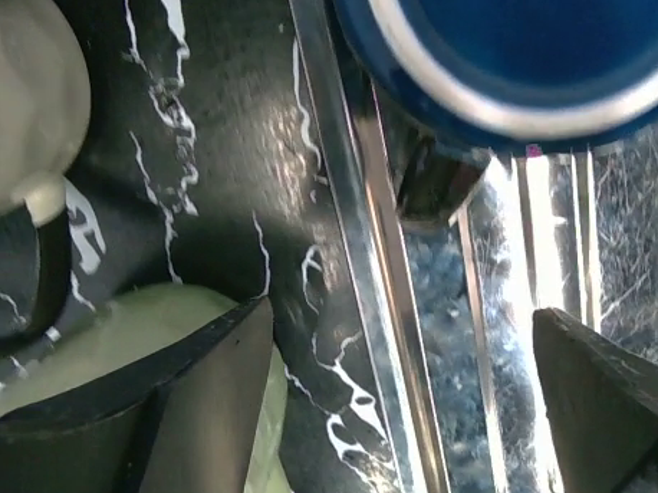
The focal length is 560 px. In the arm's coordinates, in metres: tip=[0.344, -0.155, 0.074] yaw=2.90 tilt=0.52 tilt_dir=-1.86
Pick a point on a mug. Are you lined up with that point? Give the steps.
Mug: at (540, 23)
Where the gripper would land: (403, 243)
Offset right in the image ≈ 0.023 m
Offset up in the image ≈ 0.073 m
Image right, in the arm's axes = (cos(yaw), sin(yaw)) = (cos(2.90), sin(2.90)) = (-0.971, 0.239)
Image up, in the arm's axes = (-sin(yaw), cos(yaw)) = (-0.239, -0.971)
Move = offset right * image right + offset up * image up = 0.023 * (-0.971, 0.239) + 0.073 * (-0.239, -0.971) = (-0.040, -0.065) m
Target = tip + move = (0.344, -0.155) + (-0.040, -0.065) = (0.304, -0.220) m
Length of the move = sqrt((-0.040)^2 + (-0.065)^2) = 0.076 m
Lined up (within 0.02 m)? 0.076 >= 0.02, so no
